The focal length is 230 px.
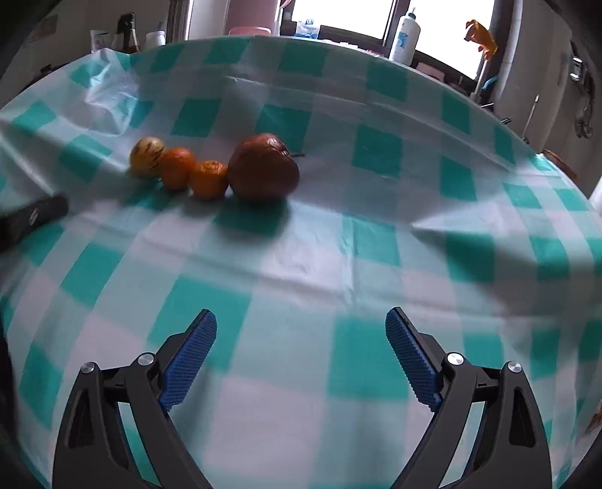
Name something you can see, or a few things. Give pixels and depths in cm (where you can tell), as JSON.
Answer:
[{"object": "white bottle", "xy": [403, 34]}, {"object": "cloth", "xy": [338, 263], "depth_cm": 18.1}]

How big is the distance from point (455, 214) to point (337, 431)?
9.32 inches

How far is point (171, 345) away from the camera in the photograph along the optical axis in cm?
7.4

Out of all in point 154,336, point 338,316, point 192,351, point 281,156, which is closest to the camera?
point 192,351

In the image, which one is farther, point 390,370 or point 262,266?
point 262,266

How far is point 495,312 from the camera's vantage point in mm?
165

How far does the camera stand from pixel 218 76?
0.224 m

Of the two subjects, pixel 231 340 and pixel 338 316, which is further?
pixel 338 316

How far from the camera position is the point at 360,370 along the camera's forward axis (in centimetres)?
12.6

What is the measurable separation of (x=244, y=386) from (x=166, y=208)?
0.566ft

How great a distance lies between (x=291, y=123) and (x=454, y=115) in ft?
0.767

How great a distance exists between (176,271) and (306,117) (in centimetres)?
20.9

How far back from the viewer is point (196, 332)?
0.087 m

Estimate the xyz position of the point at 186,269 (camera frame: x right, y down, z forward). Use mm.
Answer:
(-83, 14, 153)

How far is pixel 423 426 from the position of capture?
0.100 meters

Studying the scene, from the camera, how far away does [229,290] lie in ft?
0.488

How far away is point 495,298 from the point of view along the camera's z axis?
6.74 inches

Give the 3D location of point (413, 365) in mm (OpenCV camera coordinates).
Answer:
(45, 46, 78)
